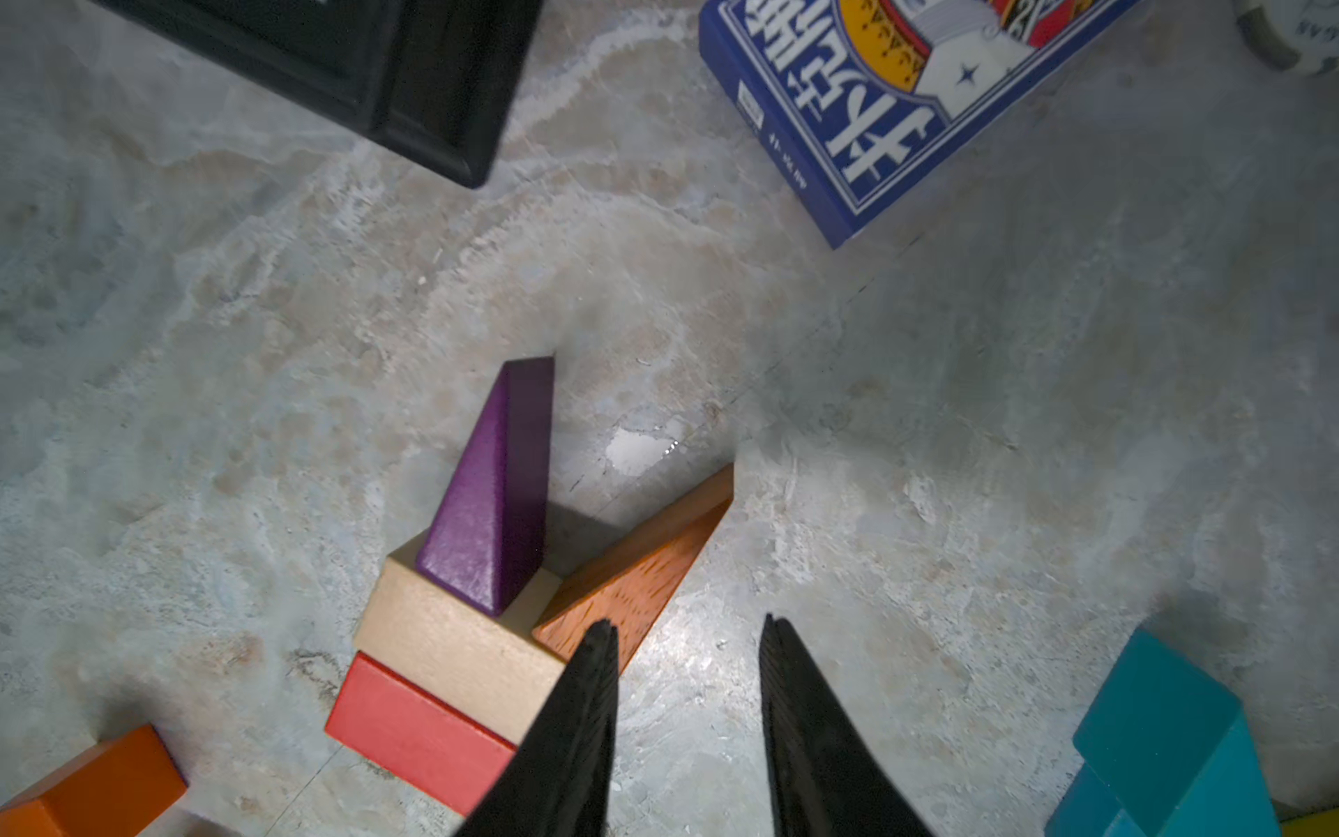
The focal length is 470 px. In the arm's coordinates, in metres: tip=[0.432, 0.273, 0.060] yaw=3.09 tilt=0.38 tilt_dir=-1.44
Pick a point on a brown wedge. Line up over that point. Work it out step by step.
Brown wedge: at (637, 565)
Going straight down, the gripper lands at: (696, 572)
Offset right in the image ≈ -0.015 m
Offset up in the image ≈ 0.011 m
Image right, in the arm's axes = (cos(yaw), sin(yaw)) = (cos(3.09), sin(3.09)) = (-0.999, 0.052)
Image up, in the arm's axes = (-sin(yaw), cos(yaw)) = (-0.052, -0.999)
Move = offset right × image right + offset up × image up = -0.015 × (-0.999, 0.052) + 0.011 × (-0.052, -0.999) = (0.014, -0.012) m
Goal = tip + move = (0.432, 0.273) + (0.014, -0.012) = (0.446, 0.261) m
Length of the move = √(0.014² + (-0.012)²) = 0.018 m
Lined up already (within 0.02 m)? 0.018 < 0.02, so yes
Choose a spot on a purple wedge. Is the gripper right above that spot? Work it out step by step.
Purple wedge: at (494, 499)
Going straight down, the gripper lands at: (696, 572)
Offset right in the image ≈ -0.051 m
Offset up in the image ≈ 0.027 m
Image right, in the arm's axes = (cos(yaw), sin(yaw)) = (cos(3.09), sin(3.09)) = (-0.999, 0.052)
Image up, in the arm's axes = (-sin(yaw), cos(yaw)) = (-0.052, -0.999)
Move = offset right × image right + offset up × image up = -0.051 × (-0.999, 0.052) + 0.027 × (-0.052, -0.999) = (0.050, -0.030) m
Goal = tip + move = (0.432, 0.273) + (0.050, -0.030) = (0.482, 0.243) m
Length of the move = √(0.050² + (-0.030)²) = 0.058 m
Lined up (within 0.02 m)? 0.058 ≥ 0.02, so no
